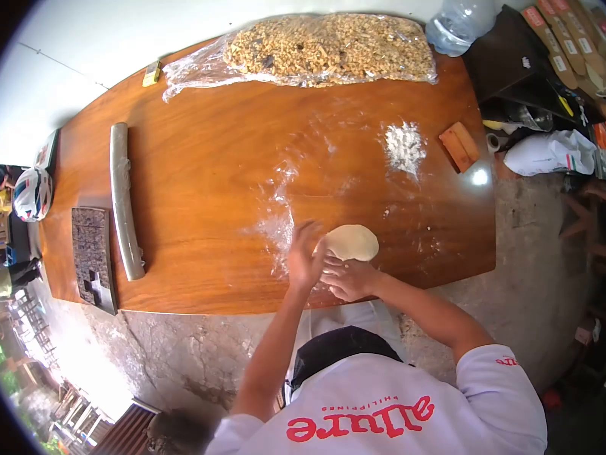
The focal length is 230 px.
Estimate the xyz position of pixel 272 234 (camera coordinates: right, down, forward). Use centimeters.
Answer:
(-7.9, 1.9, 61.2)

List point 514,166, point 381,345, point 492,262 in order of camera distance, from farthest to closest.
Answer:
point 514,166, point 492,262, point 381,345

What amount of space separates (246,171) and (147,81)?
53.2cm

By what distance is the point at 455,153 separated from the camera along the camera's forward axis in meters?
0.550

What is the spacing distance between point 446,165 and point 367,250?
0.365 metres

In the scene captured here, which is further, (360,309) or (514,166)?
(514,166)

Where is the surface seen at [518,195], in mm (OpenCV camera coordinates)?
(1686, -252, 1240)

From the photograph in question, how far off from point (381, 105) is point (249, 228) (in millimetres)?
497

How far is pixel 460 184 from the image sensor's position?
0.570 metres

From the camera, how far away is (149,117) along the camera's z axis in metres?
0.576

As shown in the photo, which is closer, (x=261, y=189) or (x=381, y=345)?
(x=381, y=345)

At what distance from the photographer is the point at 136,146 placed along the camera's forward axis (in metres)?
0.604

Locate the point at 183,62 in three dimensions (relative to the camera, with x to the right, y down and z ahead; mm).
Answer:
(-406, -531, 546)

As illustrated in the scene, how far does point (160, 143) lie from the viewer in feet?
1.959

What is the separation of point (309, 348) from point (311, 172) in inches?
17.48

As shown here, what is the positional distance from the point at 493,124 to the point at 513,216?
0.780 m

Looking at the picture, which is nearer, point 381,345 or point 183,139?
point 381,345

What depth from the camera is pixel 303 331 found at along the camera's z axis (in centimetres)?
72.2

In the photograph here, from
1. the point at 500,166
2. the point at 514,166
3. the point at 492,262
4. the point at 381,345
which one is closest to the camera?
the point at 381,345

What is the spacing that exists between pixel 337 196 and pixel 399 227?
0.190 m

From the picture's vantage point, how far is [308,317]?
2.713 ft

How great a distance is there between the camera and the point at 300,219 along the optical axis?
60.1 centimetres

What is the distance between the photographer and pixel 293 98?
57.4cm
